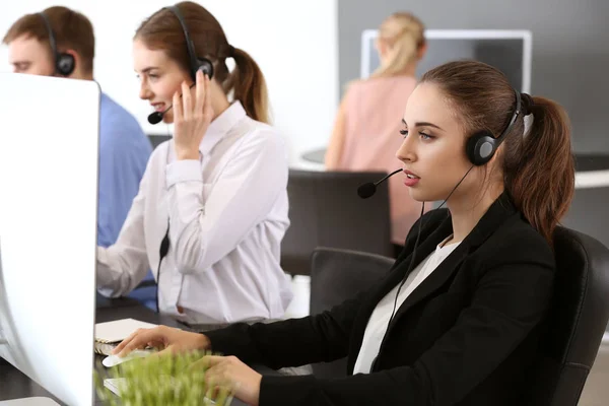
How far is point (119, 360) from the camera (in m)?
2.812
